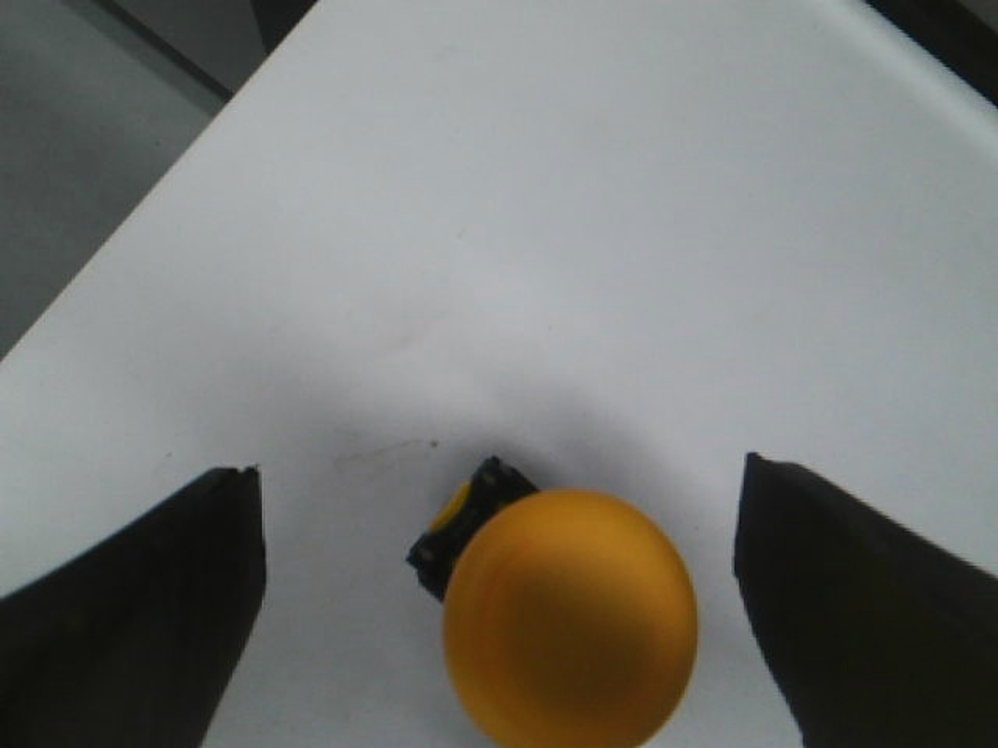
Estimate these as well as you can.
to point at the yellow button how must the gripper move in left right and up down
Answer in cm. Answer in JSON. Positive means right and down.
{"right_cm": 1, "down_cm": 0}
